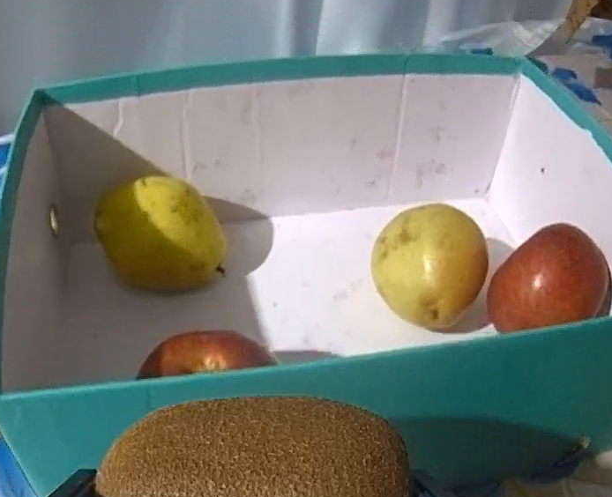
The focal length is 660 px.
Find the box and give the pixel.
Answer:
(340, 389)

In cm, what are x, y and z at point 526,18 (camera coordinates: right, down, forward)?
(24.7, -26.1, 68.0)

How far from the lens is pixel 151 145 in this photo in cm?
36.2

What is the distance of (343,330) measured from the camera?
13.69 inches

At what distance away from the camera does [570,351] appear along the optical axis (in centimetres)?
21.8

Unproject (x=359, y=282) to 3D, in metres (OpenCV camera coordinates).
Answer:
(0.030, 0.019, 0.376)

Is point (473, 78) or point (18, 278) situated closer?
point (18, 278)

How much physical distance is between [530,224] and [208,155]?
203mm

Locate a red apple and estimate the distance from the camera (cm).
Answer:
(548, 279), 30.6 cm

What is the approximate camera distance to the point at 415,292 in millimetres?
324

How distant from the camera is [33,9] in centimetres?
44.1

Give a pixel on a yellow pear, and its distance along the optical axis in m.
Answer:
(160, 235), 0.331 m

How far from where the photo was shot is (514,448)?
0.858 feet

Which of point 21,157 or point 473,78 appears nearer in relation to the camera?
point 21,157

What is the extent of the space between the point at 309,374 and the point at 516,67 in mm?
273

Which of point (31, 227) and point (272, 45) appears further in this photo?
point (272, 45)

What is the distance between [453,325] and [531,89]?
156 mm

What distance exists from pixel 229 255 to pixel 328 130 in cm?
9.4

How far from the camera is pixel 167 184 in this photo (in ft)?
1.130

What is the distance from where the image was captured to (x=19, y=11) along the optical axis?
0.434m
